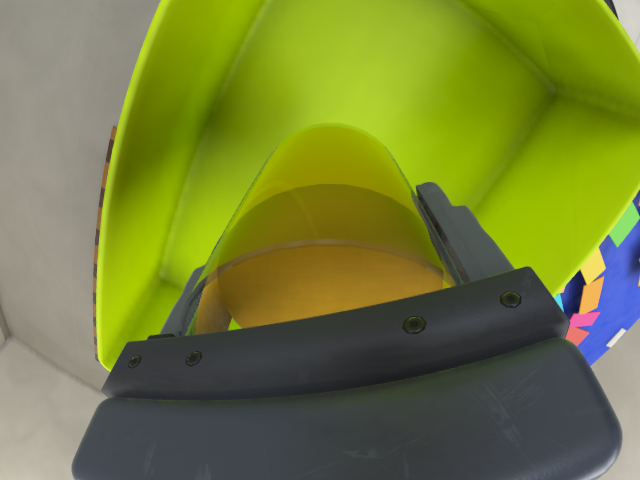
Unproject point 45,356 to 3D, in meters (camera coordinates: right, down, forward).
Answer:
(-2.274, 0.965, 1.833)

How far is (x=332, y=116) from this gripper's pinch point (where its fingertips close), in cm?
14.5

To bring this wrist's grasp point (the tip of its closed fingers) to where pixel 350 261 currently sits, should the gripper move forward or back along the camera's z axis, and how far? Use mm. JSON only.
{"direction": "back", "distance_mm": 44}

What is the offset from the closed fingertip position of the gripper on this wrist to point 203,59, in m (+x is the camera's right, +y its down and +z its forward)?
(-0.079, -0.109, 0.018)

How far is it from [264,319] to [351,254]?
0.048 meters

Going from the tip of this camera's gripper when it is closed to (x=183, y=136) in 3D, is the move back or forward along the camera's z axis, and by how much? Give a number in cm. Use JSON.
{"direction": "forward", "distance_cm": 6.6}

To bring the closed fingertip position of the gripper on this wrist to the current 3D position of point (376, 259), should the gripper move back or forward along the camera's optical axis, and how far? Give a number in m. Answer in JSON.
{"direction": "back", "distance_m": 0.045}

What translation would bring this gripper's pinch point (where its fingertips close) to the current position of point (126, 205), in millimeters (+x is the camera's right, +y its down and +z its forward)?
(-124, -14, 17)

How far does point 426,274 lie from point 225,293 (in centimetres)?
7.8

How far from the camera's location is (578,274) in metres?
0.350

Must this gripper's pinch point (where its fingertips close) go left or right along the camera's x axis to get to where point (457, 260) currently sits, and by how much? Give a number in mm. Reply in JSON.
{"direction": "right", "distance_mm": 38}

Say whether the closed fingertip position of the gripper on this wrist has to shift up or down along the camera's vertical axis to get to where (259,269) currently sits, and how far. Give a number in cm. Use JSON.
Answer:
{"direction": "down", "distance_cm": 1.8}

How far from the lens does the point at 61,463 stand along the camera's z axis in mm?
1347

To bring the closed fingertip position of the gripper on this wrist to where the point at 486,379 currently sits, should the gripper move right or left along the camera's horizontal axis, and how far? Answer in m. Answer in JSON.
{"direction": "right", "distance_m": 0.023}

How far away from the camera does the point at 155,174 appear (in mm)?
202

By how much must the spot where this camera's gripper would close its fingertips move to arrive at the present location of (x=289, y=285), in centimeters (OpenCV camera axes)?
(-1.5, 2.4, -3.7)

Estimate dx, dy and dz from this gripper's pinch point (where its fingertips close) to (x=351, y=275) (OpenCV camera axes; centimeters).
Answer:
(0.7, 2.0, -4.1)

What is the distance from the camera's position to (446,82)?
0.787 feet

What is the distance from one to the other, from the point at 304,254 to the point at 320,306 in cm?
2.5

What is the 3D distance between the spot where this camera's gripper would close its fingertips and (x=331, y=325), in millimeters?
93
